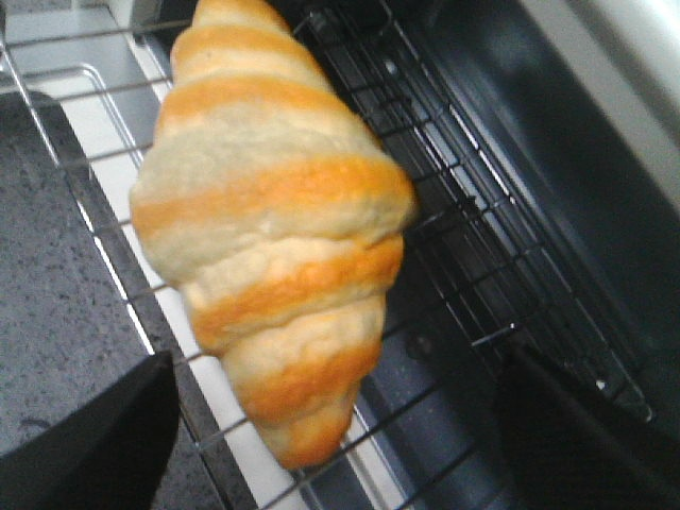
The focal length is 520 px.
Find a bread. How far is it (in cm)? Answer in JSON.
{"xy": [272, 234], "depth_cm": 12.5}
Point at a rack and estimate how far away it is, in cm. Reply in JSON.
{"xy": [468, 244], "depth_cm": 27.2}
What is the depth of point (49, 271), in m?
0.210
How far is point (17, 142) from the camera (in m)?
0.226
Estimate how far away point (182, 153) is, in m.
0.132
